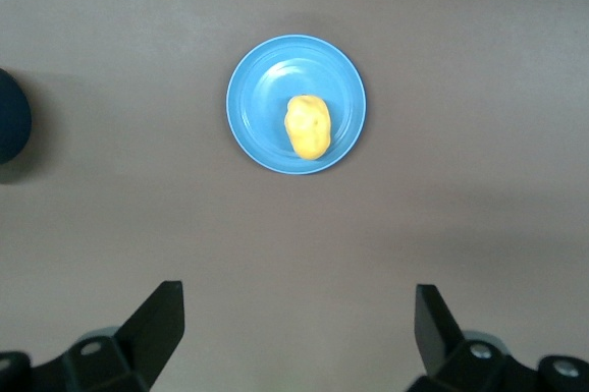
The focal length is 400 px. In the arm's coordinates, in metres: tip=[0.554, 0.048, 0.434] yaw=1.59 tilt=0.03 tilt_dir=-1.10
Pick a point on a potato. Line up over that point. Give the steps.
Potato: at (307, 126)
Where the gripper would land: (326, 152)
Gap right in the picture: about -0.025 m
Gap up in the picture: about 0.041 m
Picture right, in the arm's axes = (cos(yaw), sin(yaw)) = (cos(1.59), sin(1.59)) = (-0.019, 1.000)
Picture up, in the arm's axes = (-sin(yaw), cos(yaw)) = (-1.000, -0.019)
Move = gap right * picture right + gap up * picture up = -0.025 * (-0.019, 1.000) + 0.041 * (-1.000, -0.019) = (-0.041, -0.026) m
Goal = tip + move = (0.554, 0.048) + (-0.041, -0.026) = (0.513, 0.022) m
Distance to move = sqrt((-0.041)^2 + (-0.026)^2) = 0.049 m
Lined up before the move (within 0.02 m)? 0.049 >= 0.02, so no
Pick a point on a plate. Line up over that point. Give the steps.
Plate: at (260, 97)
Where the gripper would land: (326, 152)
Gap right in the picture: about -0.097 m
Gap up in the picture: about 0.082 m
Picture right, in the arm's axes = (cos(yaw), sin(yaw)) = (cos(1.59), sin(1.59)) = (-0.019, 1.000)
Picture up, in the arm's axes = (-sin(yaw), cos(yaw)) = (-1.000, -0.019)
Move = gap right * picture right + gap up * picture up = -0.097 * (-0.019, 1.000) + 0.082 * (-1.000, -0.019) = (-0.080, -0.099) m
Goal = tip + move = (0.554, 0.048) + (-0.080, -0.099) = (0.474, -0.051) m
Distance to move = sqrt((-0.080)^2 + (-0.099)^2) = 0.127 m
Lined up before the move (within 0.02 m)? 0.127 >= 0.02, so no
